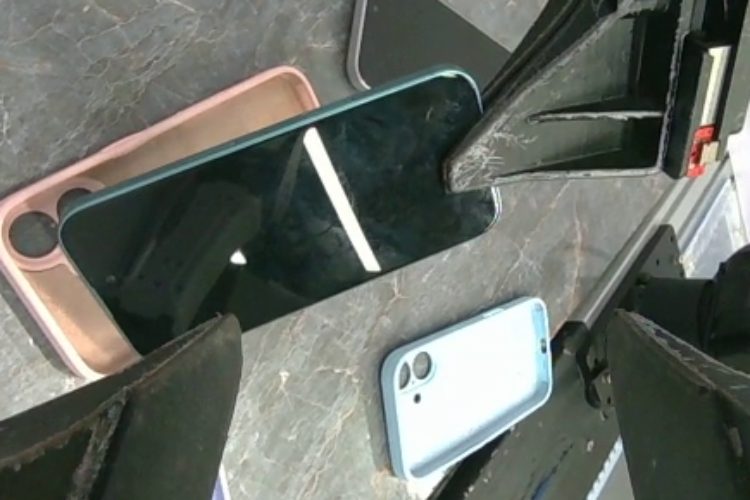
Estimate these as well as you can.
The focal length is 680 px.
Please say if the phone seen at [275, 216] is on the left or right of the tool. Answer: left
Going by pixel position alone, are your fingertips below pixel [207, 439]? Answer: no
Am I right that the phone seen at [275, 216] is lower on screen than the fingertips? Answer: no
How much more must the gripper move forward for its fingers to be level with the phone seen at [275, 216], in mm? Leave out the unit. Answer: 72
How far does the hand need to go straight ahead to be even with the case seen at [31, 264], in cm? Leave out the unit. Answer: 6.4
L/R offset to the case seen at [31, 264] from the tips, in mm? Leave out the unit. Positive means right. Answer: -138
